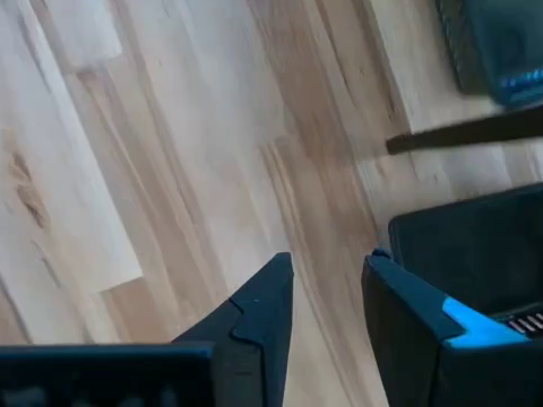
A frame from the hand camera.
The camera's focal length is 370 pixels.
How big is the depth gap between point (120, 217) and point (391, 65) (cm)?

5.2 centimeters

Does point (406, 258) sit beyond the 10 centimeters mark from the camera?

yes

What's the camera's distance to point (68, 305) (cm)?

26.0 centimeters

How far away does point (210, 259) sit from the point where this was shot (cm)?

25.8 centimeters

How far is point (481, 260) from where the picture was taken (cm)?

25.7 centimeters

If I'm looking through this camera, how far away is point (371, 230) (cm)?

25.7 centimeters

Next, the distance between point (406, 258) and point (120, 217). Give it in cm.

20.2 centimeters

